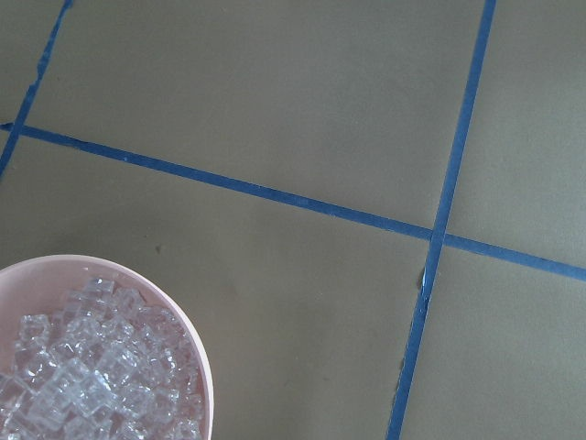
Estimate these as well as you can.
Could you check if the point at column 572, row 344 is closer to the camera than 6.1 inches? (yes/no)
no

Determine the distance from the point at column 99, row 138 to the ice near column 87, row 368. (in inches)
8.1 inches

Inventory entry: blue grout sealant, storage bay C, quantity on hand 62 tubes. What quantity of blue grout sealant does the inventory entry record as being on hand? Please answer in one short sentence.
The entry records 62 tubes on hand.

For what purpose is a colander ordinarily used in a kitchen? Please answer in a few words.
Draining liquid from food

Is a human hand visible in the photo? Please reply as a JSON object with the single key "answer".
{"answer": "no"}

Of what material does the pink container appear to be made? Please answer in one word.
Plastic

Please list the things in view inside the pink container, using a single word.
Cubes

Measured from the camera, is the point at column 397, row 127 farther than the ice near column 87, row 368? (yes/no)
yes

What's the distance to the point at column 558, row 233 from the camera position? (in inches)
14.2 inches

